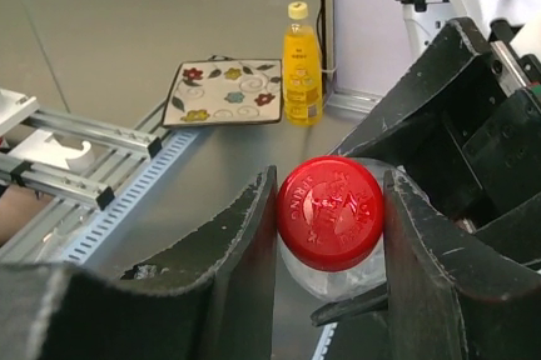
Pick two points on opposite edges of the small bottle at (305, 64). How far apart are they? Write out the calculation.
Physical size ≈ 6.0 cm
Opposite edges: (283, 64), (319, 64)
Size in the image = 319 - 283 = 36 px
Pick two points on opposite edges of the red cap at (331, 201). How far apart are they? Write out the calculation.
Physical size ≈ 3.2 cm
Opposite edges: (331, 156), (331, 271)
Size in the image = 271 - 156 = 115 px
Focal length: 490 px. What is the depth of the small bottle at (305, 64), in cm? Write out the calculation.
Depth = focal length * physical size / size in the image = 490 * 6.0 / 36 = 81.7 cm
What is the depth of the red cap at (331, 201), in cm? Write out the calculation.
Depth = focal length * physical size / size in the image = 490 * 3.2 / 115 = 13.6 cm
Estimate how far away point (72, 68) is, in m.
1.290
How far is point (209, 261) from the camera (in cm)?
7.8
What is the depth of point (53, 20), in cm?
141.6
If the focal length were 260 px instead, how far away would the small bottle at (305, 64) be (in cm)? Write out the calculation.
Depth = focal length * physical size / size in the image = 260 * 6.0 / 36 = 43.3 cm
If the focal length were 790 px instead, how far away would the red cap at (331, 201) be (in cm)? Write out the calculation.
Depth = focal length * physical size / size in the image = 790 * 3.2 / 115 = 22.0 cm
